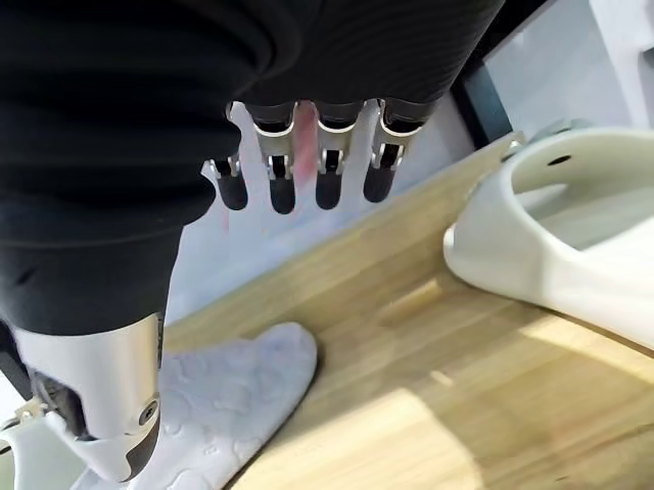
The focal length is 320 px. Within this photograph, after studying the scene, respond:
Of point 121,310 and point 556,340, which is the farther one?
point 556,340

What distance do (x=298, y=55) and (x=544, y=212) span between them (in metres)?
0.188

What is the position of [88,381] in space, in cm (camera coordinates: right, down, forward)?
(-5.1, 2.8, 7.5)

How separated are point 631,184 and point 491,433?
0.471 ft

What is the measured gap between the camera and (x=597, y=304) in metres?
0.132

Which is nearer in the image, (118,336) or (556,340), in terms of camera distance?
(118,336)

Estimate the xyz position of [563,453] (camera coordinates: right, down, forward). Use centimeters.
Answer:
(8.6, 6.7, 11.1)

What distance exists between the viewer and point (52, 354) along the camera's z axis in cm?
7.0

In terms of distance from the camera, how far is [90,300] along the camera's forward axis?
0.212ft

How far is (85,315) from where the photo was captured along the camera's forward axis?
0.066 meters

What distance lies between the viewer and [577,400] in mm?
122

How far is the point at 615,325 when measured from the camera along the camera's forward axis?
0.420 feet

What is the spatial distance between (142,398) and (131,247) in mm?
47

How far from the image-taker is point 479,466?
0.123m

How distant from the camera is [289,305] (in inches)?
12.28

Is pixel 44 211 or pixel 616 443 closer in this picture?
pixel 44 211

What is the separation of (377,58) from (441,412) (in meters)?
0.145

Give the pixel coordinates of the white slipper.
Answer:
[572, 246]
